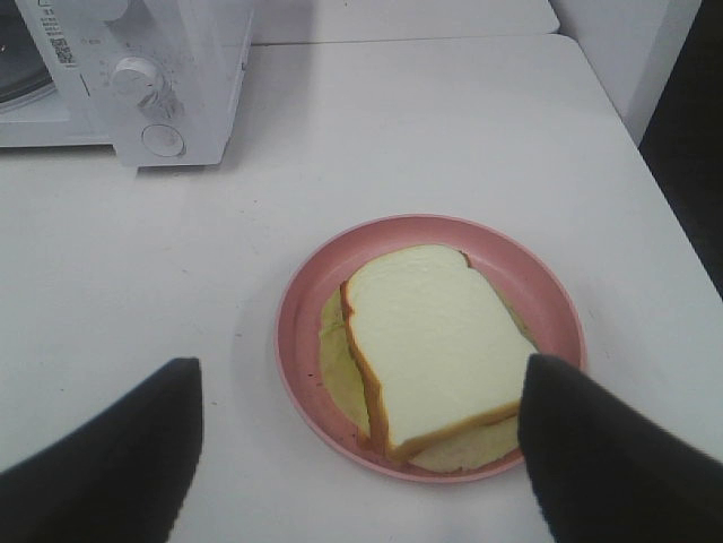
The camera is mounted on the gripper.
Is the round pink plate located at <311, 294> or is point <349, 436> the farther one from the camera?
the round pink plate located at <311, 294>

Find the depth of the sandwich located at <435, 345>. [centimetres]
35.3cm

Depth reading at point <677, 459>, in centimetres?
7.9cm

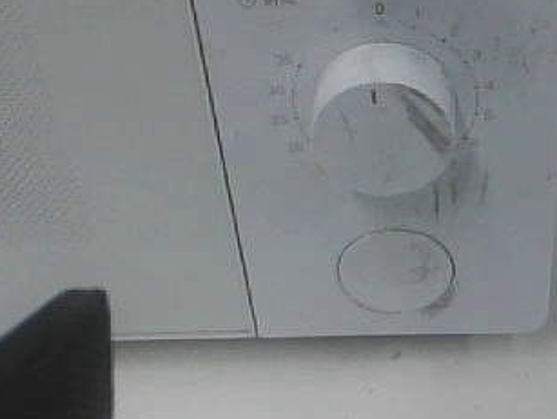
Find the depth of the timer dial located at <383, 116>. [centimetres]
21.9cm

Depth reading at point <86, 136>, in centimetres?
25.7cm

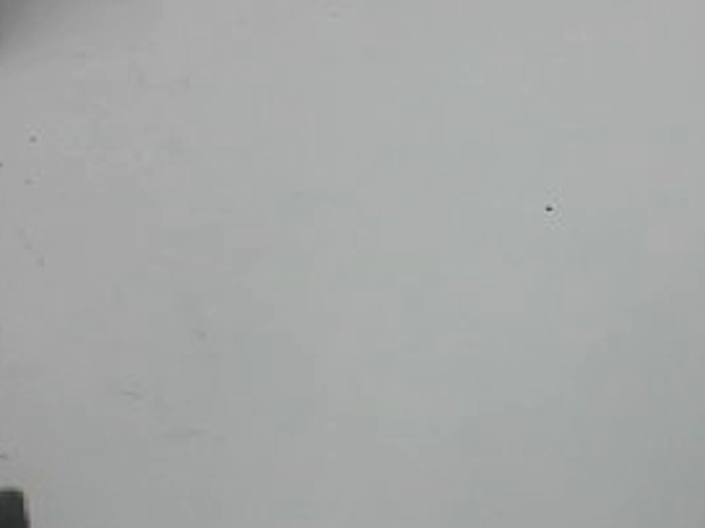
Find the depth of point <300, 89>. [centimetres]
52.1cm

Depth reading at point <188, 237>, in centimetres?
47.0cm

